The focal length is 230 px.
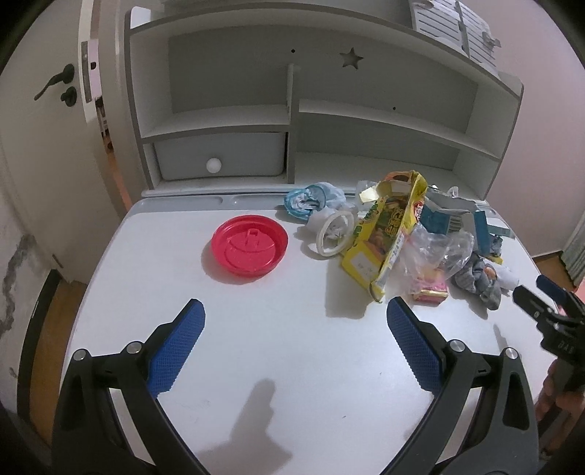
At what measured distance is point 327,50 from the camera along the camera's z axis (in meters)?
0.35

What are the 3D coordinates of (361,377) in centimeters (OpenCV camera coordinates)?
(7.3, 14.4, 18.9)

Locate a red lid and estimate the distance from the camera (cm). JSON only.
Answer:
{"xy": [249, 248], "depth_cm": 27.4}

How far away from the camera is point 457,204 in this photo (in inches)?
9.63

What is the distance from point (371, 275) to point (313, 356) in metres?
0.11

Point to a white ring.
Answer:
[334, 237]

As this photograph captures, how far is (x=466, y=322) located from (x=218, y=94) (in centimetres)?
62.6

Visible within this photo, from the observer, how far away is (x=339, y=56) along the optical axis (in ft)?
1.16

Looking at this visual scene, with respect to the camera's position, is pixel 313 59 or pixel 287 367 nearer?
pixel 287 367

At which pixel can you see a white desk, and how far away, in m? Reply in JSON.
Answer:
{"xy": [277, 350], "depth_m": 0.213}

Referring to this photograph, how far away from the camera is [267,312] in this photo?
0.25 meters

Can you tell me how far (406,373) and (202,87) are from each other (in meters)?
0.62

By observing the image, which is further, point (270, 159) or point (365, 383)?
point (270, 159)

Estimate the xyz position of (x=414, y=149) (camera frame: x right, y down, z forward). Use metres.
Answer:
(0.318, -0.221, 0.483)

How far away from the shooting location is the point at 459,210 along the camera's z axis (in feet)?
0.79

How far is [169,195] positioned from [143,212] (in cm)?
5.9

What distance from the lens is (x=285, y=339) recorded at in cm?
22.4

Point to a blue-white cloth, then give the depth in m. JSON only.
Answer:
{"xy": [310, 197], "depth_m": 0.320}

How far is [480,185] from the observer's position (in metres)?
0.42

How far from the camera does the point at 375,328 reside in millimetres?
230
